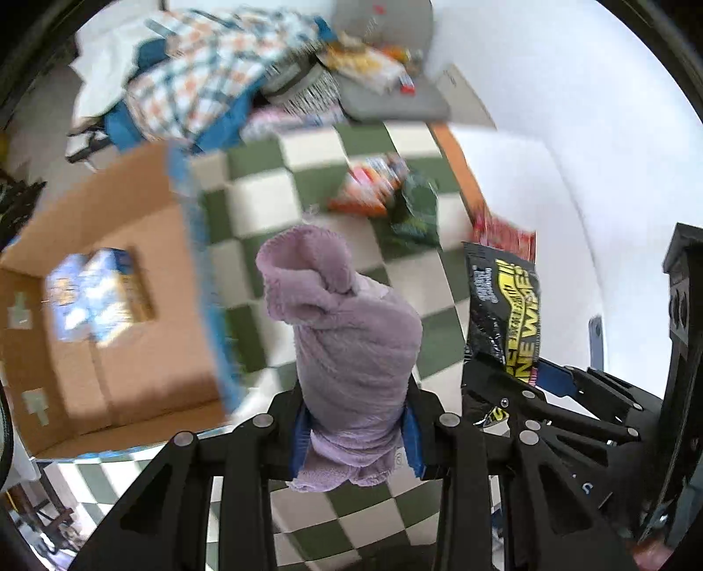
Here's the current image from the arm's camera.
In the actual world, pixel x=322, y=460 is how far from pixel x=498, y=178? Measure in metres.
approx 0.479 metres

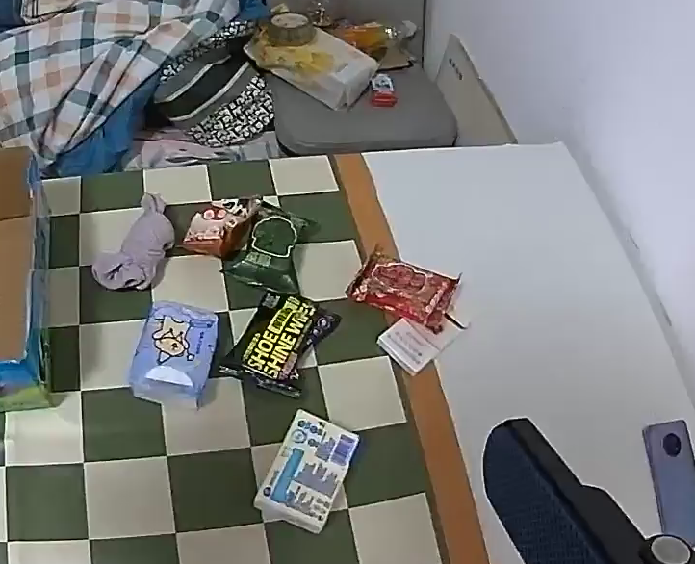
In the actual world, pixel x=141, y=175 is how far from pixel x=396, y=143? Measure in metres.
approx 0.679 metres

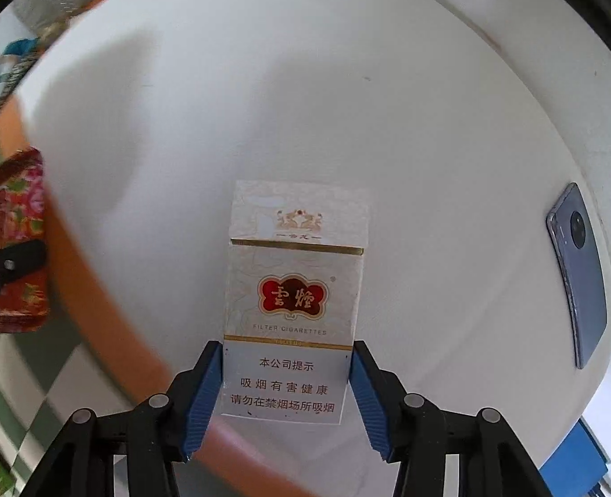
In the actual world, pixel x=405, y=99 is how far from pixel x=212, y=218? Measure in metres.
approx 0.125 metres

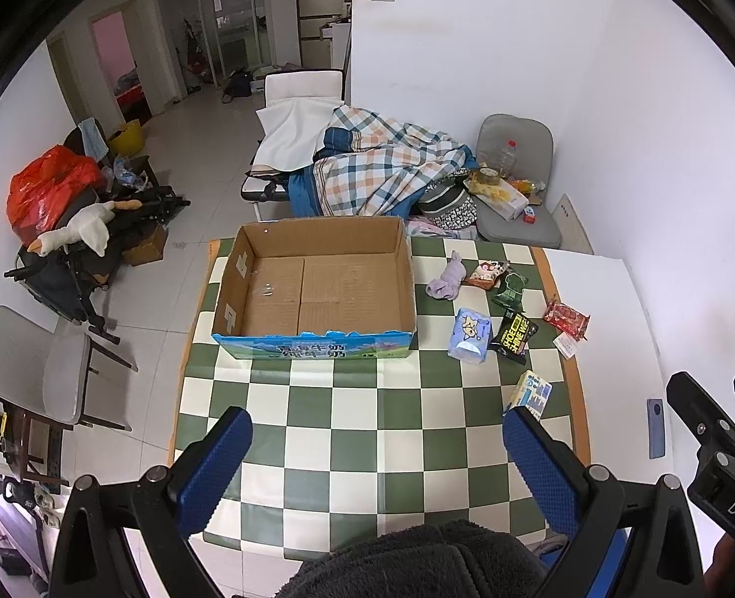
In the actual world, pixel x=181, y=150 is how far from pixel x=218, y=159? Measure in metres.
approx 0.644 metres

